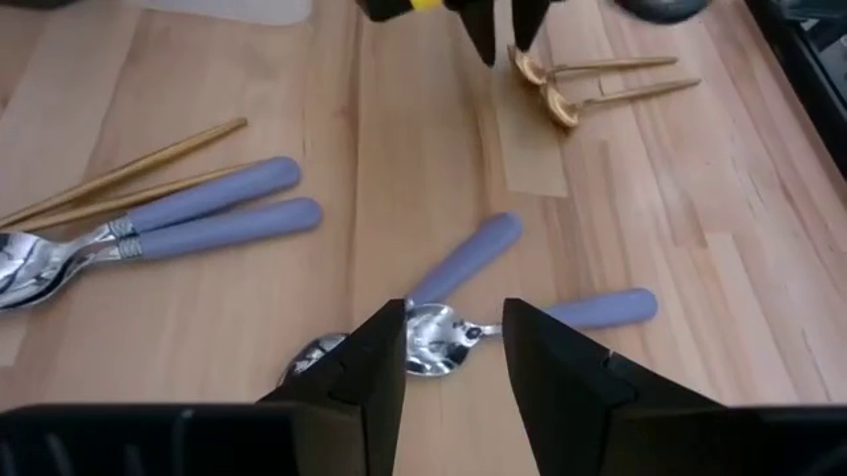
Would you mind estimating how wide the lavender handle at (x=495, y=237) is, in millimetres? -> 17 millimetres
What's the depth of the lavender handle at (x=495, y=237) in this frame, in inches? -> 9.7 inches
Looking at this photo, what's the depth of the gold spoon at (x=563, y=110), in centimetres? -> 29.1 centimetres
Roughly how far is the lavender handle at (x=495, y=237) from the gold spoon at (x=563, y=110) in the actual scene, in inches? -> 4.4 inches
